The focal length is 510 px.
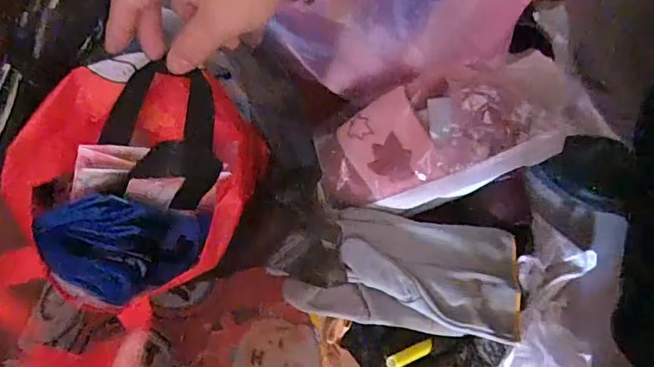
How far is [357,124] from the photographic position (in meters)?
0.583

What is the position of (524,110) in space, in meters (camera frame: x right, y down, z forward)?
(0.195, -0.072, 0.503)

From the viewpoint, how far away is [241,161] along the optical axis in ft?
1.557

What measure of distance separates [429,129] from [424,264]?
0.152 meters

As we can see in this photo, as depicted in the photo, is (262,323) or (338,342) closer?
(338,342)

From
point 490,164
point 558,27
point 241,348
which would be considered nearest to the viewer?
point 490,164

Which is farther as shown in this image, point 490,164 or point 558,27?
point 558,27

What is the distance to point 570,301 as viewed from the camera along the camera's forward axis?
627mm

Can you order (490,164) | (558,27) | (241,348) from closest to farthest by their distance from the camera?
(490,164)
(241,348)
(558,27)

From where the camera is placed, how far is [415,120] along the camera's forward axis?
0.548m

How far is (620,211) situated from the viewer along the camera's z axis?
0.656m

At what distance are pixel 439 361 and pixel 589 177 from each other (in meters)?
0.312

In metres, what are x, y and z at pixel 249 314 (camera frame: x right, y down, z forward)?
(-0.095, 0.162, 0.626)

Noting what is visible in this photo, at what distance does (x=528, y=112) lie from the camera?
0.504 metres

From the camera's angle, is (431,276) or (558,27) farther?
(558,27)

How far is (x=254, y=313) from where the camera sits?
2.058ft

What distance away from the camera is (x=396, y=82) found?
0.587 metres

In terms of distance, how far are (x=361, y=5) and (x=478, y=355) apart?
410 mm

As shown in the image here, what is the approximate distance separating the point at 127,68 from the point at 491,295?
1.477ft

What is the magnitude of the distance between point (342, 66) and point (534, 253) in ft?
1.086

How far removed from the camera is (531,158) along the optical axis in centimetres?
52.3

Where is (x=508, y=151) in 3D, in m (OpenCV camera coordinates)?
(0.186, -0.033, 0.520)

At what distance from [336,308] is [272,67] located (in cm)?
28.2
